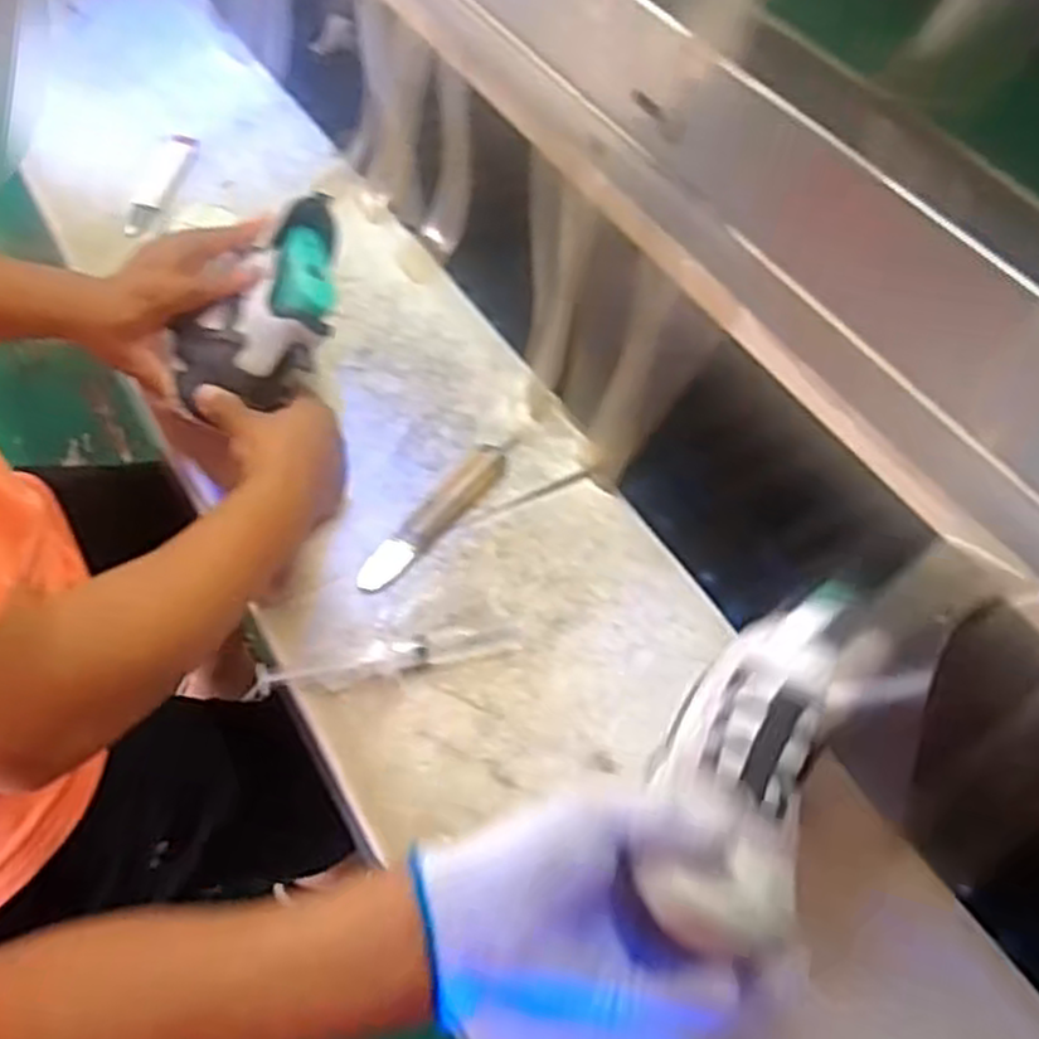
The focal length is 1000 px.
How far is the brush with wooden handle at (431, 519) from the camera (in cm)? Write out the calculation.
Edges: (358, 591), (506, 448)
Physical size ≈ 15.6 cm
Apparent size = √((506 − 358)² + (591 − 448)²) = 206 px
Depth = focal length × physical size ÷ apparent size = 1000 × 15.6 ÷ 206 = 75.7 cm
